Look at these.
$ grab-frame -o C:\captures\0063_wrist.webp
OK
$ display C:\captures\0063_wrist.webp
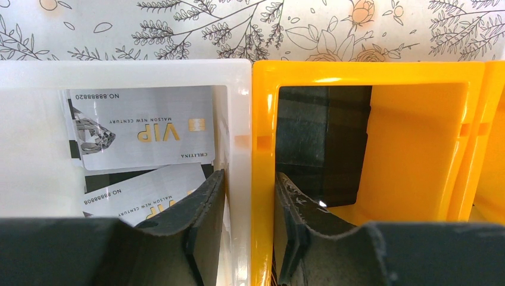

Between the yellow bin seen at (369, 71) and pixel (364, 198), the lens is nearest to the yellow bin seen at (369, 71).
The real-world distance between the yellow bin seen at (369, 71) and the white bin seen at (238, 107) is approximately 6.1 cm.
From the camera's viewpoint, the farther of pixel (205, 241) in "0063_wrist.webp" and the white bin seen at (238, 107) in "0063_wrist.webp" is the white bin seen at (238, 107) in "0063_wrist.webp".
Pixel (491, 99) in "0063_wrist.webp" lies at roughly 13.0 cm from the camera.
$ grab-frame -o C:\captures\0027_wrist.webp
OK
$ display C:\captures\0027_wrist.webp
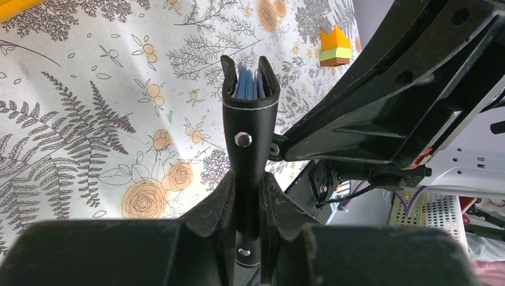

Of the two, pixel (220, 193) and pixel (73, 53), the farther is pixel (73, 53).
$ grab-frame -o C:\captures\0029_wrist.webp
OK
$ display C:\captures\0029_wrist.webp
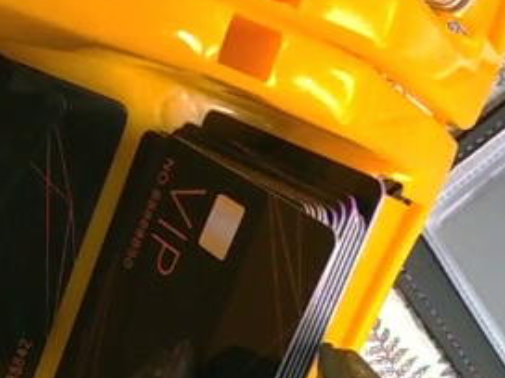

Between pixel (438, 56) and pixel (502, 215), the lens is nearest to pixel (438, 56).
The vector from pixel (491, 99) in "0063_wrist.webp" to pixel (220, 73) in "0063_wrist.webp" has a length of 13.8 cm.
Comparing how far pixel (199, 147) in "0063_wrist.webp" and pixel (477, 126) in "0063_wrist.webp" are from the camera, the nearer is pixel (477, 126) in "0063_wrist.webp".
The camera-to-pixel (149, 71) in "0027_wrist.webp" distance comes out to 22.6 cm.
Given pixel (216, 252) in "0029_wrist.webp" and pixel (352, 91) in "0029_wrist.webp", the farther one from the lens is pixel (216, 252) in "0029_wrist.webp".
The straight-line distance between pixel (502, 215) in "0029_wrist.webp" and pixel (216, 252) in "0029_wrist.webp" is 8.3 cm.
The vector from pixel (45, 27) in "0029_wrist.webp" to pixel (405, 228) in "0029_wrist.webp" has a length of 6.6 cm.
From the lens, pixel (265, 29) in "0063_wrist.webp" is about 16.8 cm away.
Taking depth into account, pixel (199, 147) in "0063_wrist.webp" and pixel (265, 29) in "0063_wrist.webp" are 9.2 cm apart.
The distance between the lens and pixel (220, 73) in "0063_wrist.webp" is 10.6 cm.
